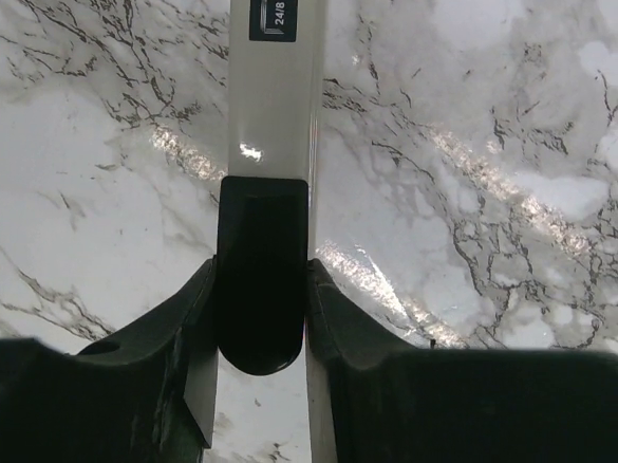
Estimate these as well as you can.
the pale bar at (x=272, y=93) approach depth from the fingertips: 2.1 cm
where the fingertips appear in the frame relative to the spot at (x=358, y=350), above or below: above
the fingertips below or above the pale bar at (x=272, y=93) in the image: below
